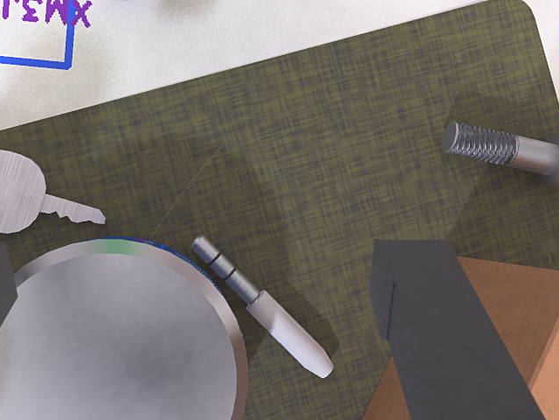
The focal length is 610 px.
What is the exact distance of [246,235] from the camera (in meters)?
0.219

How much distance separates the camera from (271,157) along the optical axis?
0.221m

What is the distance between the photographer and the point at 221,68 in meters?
0.219

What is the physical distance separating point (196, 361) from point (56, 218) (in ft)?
0.240

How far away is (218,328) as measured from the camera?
182 millimetres

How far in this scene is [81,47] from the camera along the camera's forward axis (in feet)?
0.691

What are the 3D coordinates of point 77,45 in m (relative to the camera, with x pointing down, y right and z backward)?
(-0.058, -0.071, -0.210)

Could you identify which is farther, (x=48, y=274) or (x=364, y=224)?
(x=364, y=224)

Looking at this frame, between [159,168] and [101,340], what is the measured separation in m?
0.066

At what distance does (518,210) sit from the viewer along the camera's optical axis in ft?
0.775

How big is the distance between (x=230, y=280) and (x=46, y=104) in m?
0.089

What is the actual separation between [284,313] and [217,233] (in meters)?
0.037

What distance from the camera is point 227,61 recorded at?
21.9 centimetres

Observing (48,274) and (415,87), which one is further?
(415,87)

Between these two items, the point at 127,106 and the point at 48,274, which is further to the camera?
the point at 127,106

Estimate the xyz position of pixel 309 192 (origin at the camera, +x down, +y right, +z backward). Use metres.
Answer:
(-0.007, 0.011, -0.223)

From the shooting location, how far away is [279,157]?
0.726 ft
